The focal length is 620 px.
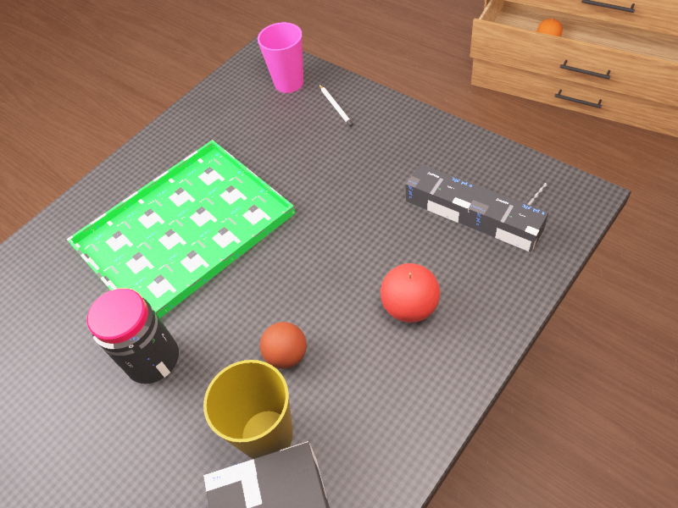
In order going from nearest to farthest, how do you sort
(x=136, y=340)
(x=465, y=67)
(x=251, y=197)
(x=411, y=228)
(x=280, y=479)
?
(x=280, y=479) < (x=136, y=340) < (x=411, y=228) < (x=251, y=197) < (x=465, y=67)

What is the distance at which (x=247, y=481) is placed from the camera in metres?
0.625

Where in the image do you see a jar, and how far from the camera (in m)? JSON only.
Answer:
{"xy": [133, 335], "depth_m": 0.684}

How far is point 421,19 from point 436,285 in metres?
1.992

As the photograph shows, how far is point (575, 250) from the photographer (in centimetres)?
82.3

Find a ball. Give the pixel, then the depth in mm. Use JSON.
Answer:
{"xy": [283, 345], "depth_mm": 725}

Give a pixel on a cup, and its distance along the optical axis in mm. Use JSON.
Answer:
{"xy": [283, 59], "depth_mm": 993}

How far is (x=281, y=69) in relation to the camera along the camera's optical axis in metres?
1.010

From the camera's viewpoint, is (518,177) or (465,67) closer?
(518,177)

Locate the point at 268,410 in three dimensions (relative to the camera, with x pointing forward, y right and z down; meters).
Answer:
(0.731, -0.083, 0.184)

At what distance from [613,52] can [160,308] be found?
5.229ft

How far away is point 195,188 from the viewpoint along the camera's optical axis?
3.113 feet

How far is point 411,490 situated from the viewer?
0.670 meters

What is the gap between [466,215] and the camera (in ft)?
2.768

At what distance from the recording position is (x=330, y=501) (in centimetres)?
67.1

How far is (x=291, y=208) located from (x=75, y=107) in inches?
71.77

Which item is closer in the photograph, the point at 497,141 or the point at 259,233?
the point at 259,233

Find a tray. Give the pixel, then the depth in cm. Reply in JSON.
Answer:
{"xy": [181, 228], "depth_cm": 90.6}

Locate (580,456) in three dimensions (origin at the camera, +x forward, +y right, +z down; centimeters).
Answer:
(146.2, 57.1, 47.9)

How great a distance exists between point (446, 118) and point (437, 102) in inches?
49.57

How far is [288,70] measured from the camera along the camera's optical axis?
3.330 ft
